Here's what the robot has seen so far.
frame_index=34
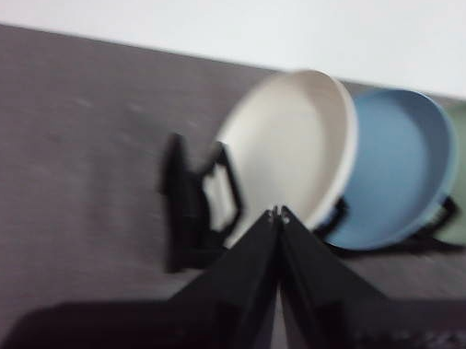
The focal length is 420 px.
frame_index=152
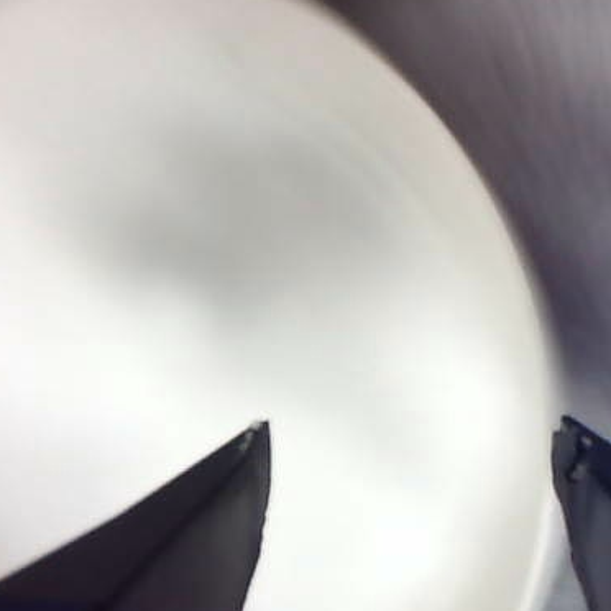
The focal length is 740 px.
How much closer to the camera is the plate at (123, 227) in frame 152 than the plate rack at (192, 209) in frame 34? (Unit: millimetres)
168mm
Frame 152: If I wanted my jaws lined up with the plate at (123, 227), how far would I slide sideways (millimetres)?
left 77mm
